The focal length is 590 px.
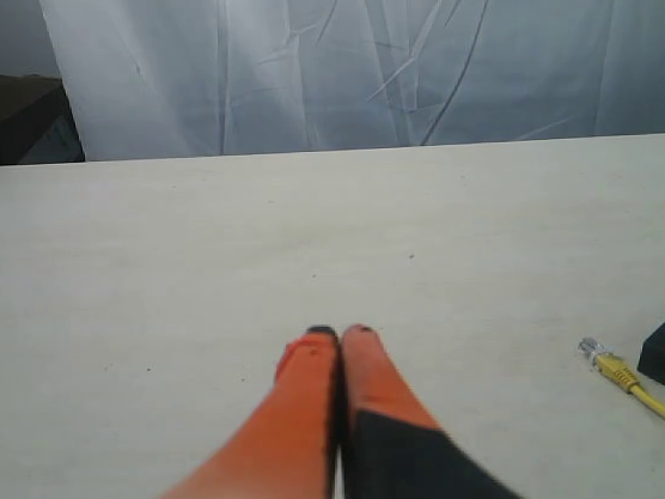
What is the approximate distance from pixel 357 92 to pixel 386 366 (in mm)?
756

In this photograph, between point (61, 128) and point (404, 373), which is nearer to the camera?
point (404, 373)

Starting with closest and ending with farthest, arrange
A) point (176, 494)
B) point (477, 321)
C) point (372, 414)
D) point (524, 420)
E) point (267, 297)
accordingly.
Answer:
point (176, 494) → point (372, 414) → point (524, 420) → point (477, 321) → point (267, 297)

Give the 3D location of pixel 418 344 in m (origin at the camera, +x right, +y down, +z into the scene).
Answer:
(0.060, 0.066, 0.416)

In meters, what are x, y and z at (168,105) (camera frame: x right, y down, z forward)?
(-0.225, -0.196, 0.798)

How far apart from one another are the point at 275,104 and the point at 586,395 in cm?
58.4

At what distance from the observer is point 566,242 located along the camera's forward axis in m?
0.516

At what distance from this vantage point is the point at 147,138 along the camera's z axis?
81.6 centimetres

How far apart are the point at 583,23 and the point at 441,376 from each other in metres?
0.594

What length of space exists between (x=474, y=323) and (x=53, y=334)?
0.308 meters

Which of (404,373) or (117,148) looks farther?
(117,148)

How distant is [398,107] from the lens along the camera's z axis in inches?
32.67

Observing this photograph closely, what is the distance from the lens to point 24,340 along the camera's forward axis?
43.8cm

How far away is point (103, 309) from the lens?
46.4 centimetres

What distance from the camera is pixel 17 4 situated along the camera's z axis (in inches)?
33.32

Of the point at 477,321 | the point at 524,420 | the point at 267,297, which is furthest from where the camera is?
the point at 267,297

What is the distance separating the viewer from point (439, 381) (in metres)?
0.386

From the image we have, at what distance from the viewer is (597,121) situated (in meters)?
0.834

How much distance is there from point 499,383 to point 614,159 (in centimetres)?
39.0

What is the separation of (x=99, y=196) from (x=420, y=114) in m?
0.449

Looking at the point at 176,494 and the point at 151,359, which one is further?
the point at 151,359

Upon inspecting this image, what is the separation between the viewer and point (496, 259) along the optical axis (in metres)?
0.500

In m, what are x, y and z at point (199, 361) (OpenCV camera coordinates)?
(-0.091, 0.077, 0.412)
